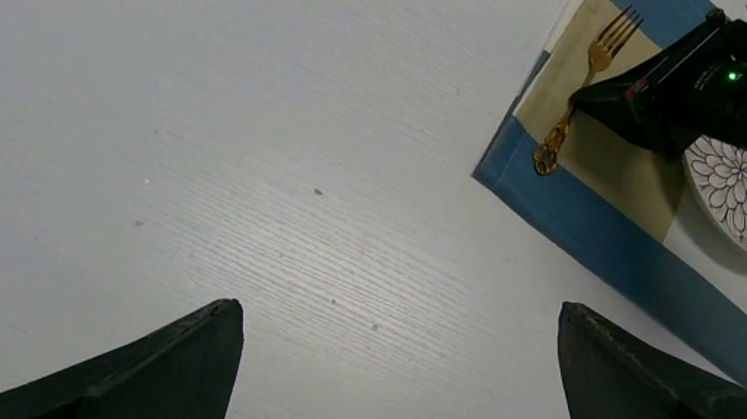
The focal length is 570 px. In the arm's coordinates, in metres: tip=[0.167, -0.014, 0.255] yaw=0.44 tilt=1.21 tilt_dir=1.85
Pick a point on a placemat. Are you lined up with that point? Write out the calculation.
Placemat: at (618, 205)
Spot straight below the gripper: (259, 374)
Error right in the picture ≈ 0.295 m
Error up in the picture ≈ 0.155 m
Picture right, in the arm's axes = (cos(yaw), sin(yaw)) = (cos(0.44), sin(0.44)) = (0.905, 0.426)
Picture up, in the arm's axes = (-sin(yaw), cos(yaw)) = (-0.426, 0.905)
Move = error right × picture right + error up × picture up = 0.295 × (0.905, 0.426) + 0.155 × (-0.426, 0.905) = (0.201, 0.266) m
Goal = tip + move = (0.167, -0.014) + (0.201, 0.266) = (0.368, 0.252) m
Length of the move = √(0.201² + 0.266²) = 0.333 m
Lined up (within 0.02 m)? 0.333 ≥ 0.02, so no
